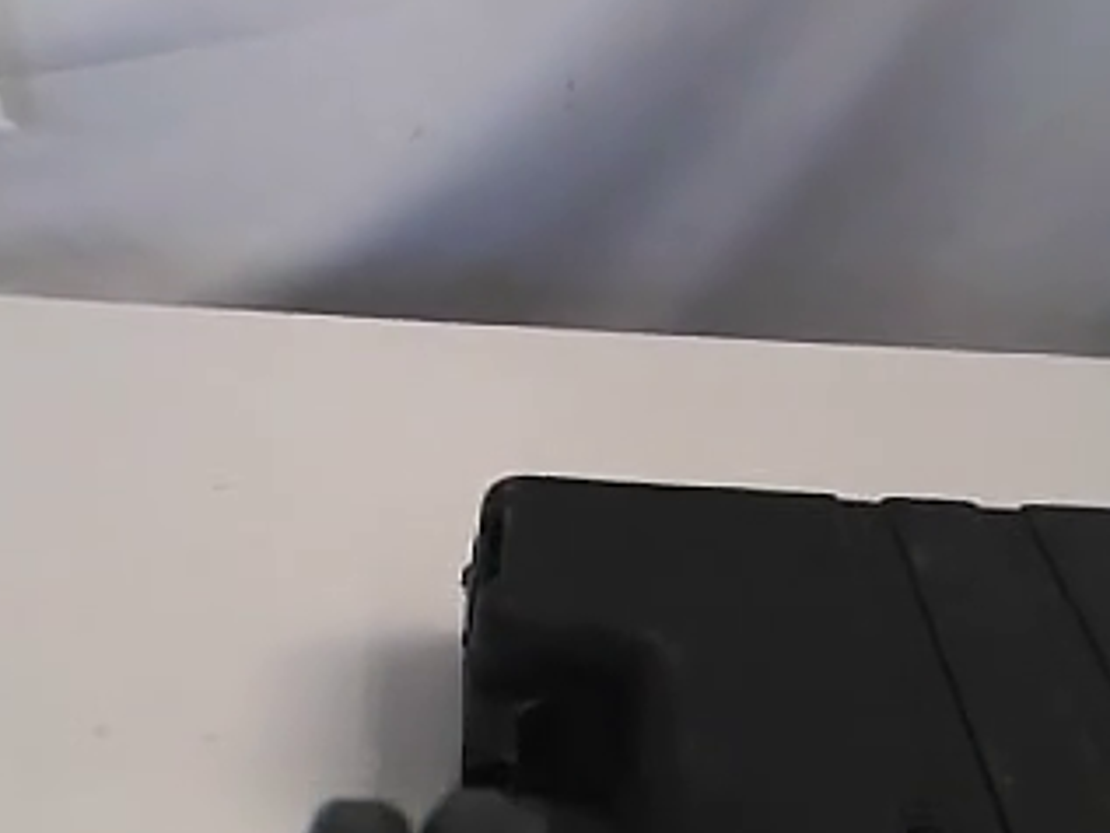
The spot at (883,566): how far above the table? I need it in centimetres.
Roughly 5.7 centimeters.
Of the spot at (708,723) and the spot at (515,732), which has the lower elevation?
The spot at (515,732).
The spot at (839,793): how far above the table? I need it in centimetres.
Roughly 5.8 centimeters.
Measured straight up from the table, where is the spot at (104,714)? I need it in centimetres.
Roughly 0.0 centimeters.
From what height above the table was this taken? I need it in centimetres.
Roughly 29.7 centimeters.
